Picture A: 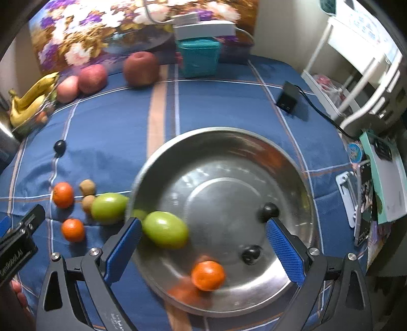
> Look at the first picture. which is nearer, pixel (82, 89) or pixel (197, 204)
pixel (197, 204)
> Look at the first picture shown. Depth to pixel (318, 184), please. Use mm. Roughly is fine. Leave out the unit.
217
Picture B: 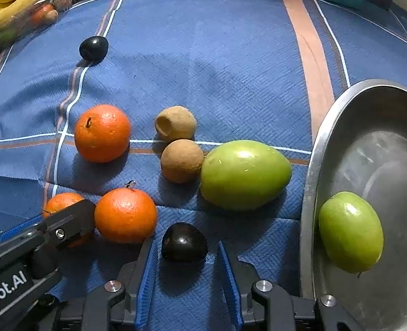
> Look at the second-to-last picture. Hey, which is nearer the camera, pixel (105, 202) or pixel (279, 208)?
pixel (105, 202)
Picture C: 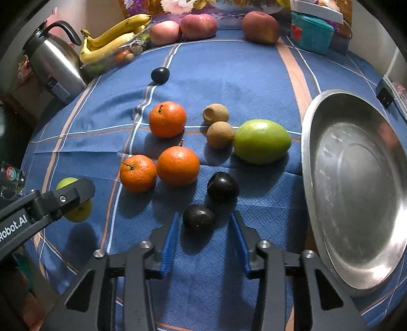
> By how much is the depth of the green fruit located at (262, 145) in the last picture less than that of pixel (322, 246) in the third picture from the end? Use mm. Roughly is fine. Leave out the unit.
65
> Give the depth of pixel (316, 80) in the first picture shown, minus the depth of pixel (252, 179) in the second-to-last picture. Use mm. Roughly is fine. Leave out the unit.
248
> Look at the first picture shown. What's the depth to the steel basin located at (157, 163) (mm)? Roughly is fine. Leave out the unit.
181
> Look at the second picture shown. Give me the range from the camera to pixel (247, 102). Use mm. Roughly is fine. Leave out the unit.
153
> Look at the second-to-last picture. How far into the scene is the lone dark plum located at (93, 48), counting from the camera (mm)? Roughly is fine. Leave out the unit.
168
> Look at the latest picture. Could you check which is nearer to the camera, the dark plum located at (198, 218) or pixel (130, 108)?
dark plum located at (198, 218)
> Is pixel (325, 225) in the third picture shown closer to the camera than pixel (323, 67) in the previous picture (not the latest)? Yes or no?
Yes.
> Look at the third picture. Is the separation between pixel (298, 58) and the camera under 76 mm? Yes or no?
No.
